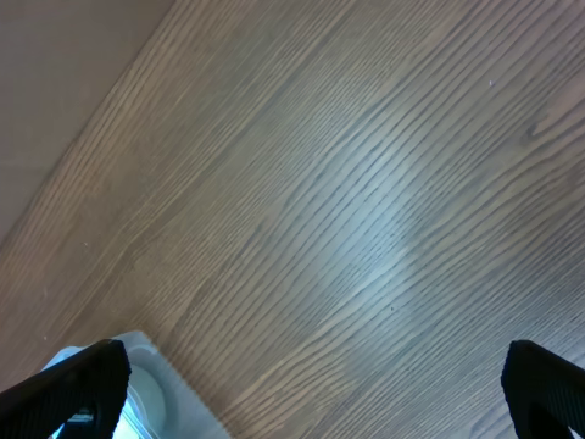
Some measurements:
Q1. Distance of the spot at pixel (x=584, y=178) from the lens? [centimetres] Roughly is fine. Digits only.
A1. 32

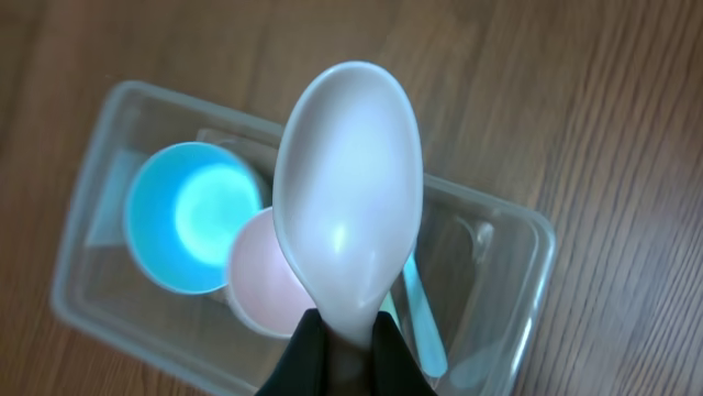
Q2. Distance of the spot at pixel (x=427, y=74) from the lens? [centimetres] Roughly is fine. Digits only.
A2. 31

